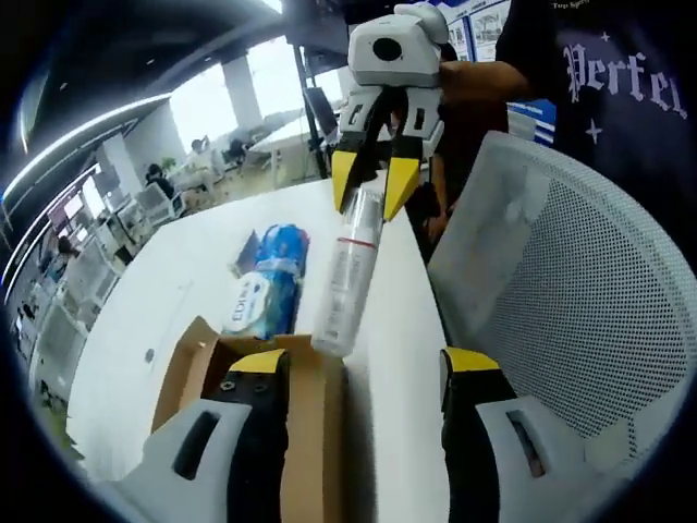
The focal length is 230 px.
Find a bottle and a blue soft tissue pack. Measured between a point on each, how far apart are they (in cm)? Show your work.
Bottle: at (354, 256), depth ≈ 14.9 cm
Blue soft tissue pack: at (267, 291), depth ≈ 32.7 cm
Difference in the image plane ≈ 14.6 cm
Depth difference = 32.7 - 14.9 = 17.8 cm
Distance = √(difference in the image plane² + depth difference²) = √(14.6² + 17.8²) = 23.0 cm
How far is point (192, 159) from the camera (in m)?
2.941
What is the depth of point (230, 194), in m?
3.209
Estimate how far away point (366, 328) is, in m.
0.335
